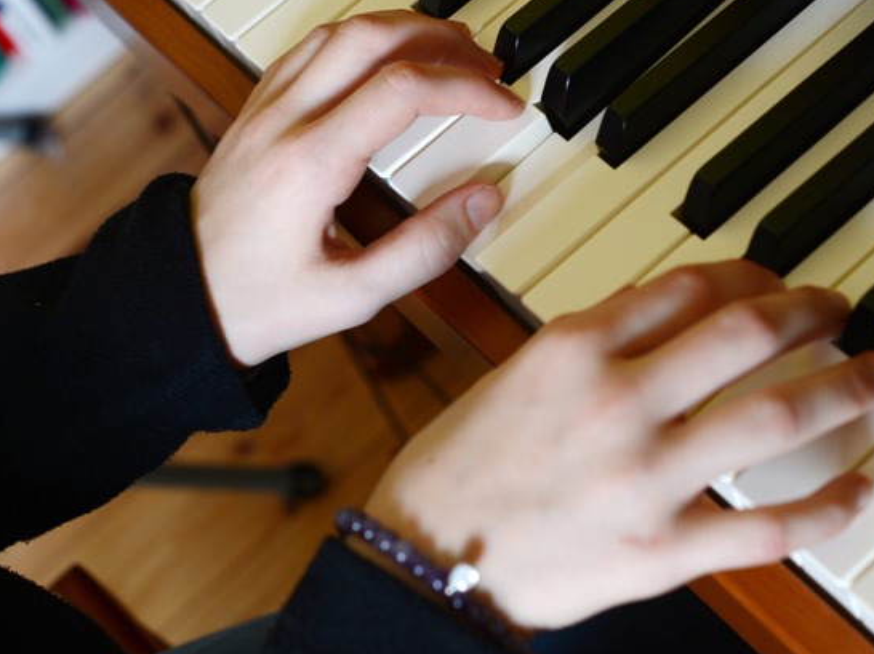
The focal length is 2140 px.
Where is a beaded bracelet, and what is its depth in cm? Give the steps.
Position in the image: (429, 574)
Edges: (340, 510), (525, 646)
Size in pixels = √((525 − 340)² + (646 − 510)²) = 230 px
True size ≈ 6.4 cm
Distance = focal length × true size / size in pixels = 2140 × 6.4 / 230 = 59.5 cm
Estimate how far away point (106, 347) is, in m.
0.668
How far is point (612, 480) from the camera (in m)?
0.572
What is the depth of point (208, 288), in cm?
65.7
